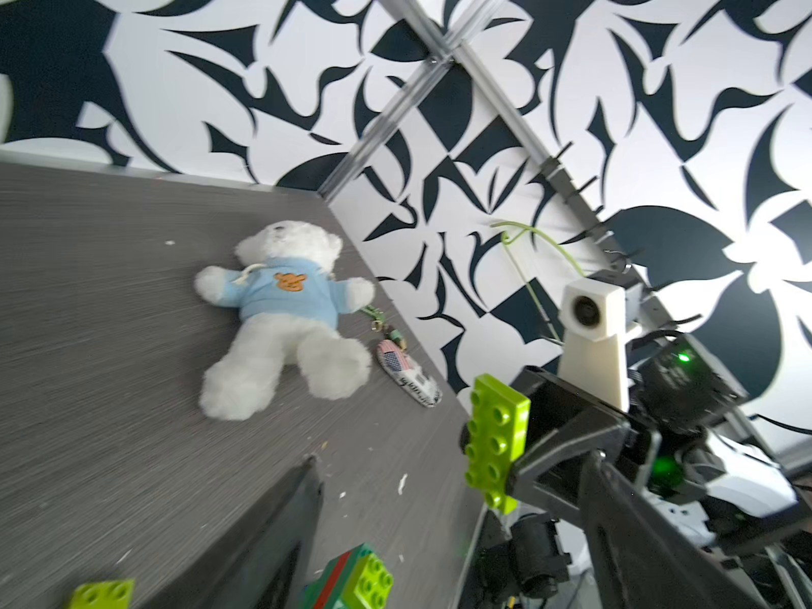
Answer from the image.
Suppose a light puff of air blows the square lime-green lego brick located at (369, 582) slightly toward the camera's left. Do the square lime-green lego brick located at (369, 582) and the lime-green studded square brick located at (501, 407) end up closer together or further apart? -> further apart
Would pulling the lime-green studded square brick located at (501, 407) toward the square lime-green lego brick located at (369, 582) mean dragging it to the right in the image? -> no
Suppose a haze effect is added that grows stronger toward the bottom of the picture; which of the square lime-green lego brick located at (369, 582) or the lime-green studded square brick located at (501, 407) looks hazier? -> the square lime-green lego brick
